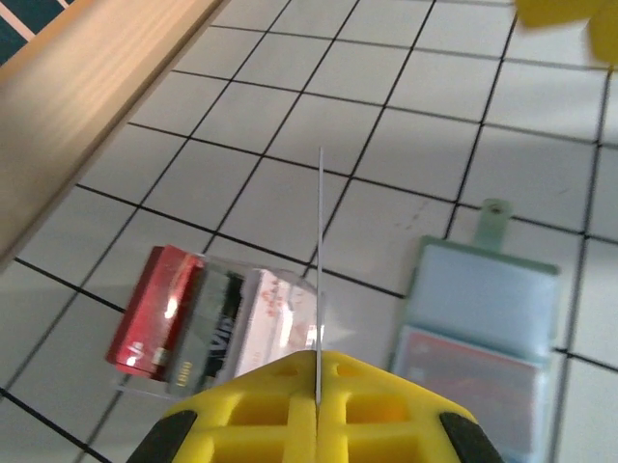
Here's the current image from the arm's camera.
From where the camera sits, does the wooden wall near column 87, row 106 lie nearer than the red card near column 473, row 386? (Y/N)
N
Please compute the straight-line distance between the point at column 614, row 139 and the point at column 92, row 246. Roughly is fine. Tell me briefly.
Estimated: 20 inches.
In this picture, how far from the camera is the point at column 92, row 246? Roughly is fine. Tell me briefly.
Roughly 15 inches.
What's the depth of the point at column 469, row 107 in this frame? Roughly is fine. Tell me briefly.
It's roughly 15 inches from the lens.
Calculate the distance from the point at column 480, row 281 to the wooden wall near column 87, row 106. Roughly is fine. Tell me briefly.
Close to 19 inches.
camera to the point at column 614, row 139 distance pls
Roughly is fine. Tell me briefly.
Maybe 13 inches.
